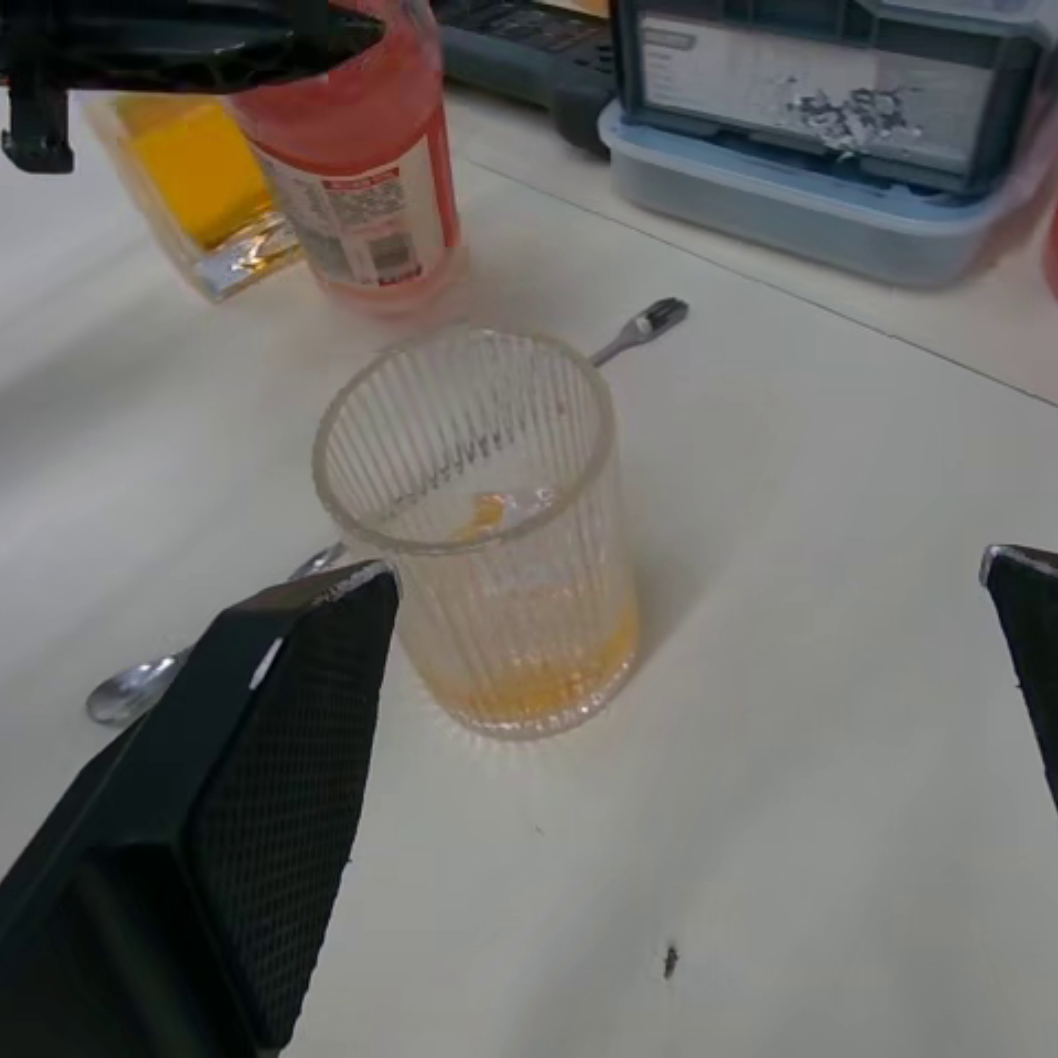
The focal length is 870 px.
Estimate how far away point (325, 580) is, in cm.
8.4
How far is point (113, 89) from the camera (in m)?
0.212
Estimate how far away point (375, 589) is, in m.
0.093
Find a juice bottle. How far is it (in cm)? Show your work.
Pixel: (349, 142)
Endpoints: (263, 167), (449, 148)
Apparent size = √((449 - 263)² + (167 - 148)²) = 187 px
Actual size ≈ 6.3 cm
Depth = focal length · actual size / apparent size = 870 · 6.3 / 187 = 29.3 cm
